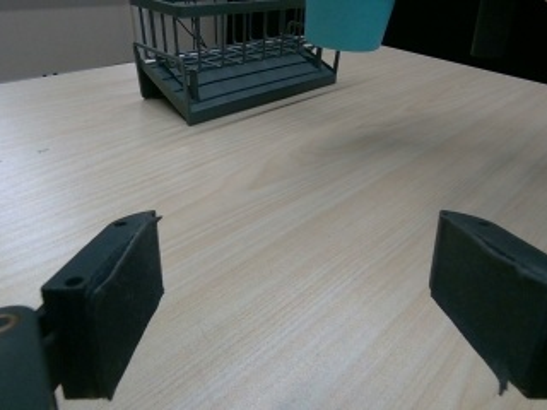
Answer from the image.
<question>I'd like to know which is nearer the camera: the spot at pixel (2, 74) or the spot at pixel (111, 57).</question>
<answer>The spot at pixel (2, 74).</answer>
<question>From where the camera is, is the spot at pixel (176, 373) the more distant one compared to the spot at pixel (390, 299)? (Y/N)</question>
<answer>N.</answer>
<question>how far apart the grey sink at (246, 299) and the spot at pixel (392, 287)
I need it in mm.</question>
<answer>No grey sink visible.</answer>
